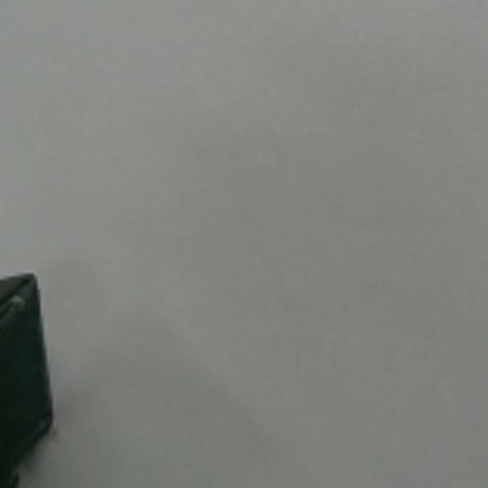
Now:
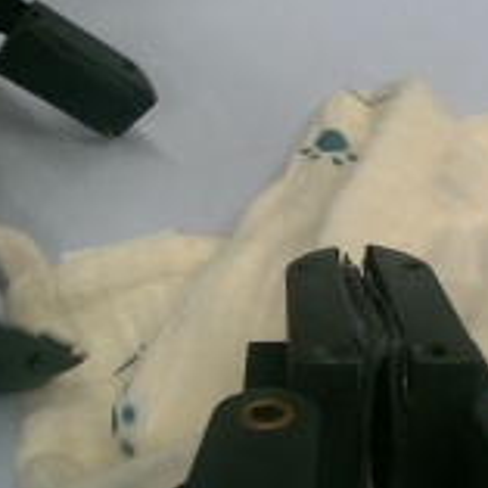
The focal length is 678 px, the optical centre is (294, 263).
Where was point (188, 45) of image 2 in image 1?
out of view
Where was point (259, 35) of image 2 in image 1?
out of view
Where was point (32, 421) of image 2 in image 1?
out of view
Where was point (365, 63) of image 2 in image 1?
out of view
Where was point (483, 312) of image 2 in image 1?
out of view
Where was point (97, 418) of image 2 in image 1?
out of view
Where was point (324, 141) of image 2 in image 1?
out of view
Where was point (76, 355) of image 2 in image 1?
out of view
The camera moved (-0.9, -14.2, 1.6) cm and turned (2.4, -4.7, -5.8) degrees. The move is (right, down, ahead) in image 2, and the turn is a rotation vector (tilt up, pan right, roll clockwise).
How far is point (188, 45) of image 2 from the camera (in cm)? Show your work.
In image 1: out of view, so can't triangulate
Estimated depth ≈ 22.5 cm
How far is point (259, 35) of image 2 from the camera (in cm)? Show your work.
In image 1: out of view, so can't triangulate
Estimated depth ≈ 22.6 cm
